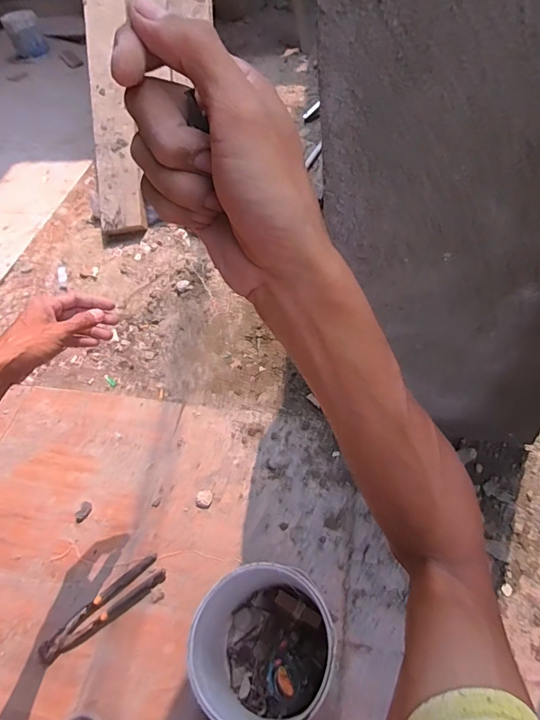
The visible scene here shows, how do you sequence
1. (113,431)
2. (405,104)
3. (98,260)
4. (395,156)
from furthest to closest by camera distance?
(98,260) > (113,431) > (395,156) > (405,104)

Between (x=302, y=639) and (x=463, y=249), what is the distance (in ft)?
2.067

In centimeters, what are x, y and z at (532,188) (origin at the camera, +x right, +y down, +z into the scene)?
(26.9, -17.6, 43.8)

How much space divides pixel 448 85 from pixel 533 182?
0.452 feet

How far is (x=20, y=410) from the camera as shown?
1037 millimetres

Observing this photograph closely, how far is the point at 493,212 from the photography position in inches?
18.35

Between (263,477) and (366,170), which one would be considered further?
(263,477)

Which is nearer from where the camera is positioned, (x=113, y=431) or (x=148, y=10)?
(x=148, y=10)

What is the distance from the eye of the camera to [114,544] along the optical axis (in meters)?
0.824

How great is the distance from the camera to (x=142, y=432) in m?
0.970

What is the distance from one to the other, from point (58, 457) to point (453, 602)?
88.8 centimetres

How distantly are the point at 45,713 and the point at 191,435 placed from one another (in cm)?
50.6

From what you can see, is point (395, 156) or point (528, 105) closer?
point (528, 105)

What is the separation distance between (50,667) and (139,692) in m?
0.160

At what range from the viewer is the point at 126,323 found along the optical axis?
3.713 ft

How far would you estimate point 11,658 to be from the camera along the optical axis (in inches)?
28.66

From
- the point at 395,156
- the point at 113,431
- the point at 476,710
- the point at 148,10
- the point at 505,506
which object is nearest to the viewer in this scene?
the point at 148,10

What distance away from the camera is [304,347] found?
0.840 ft

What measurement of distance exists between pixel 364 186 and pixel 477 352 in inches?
13.30

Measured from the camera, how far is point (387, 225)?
50.1cm

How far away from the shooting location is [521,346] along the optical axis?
63.5cm

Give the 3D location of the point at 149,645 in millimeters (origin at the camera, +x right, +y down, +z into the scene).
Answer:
(-199, 473, 716)

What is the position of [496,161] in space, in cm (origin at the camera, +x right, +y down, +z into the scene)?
(22.4, -19.6, 42.3)
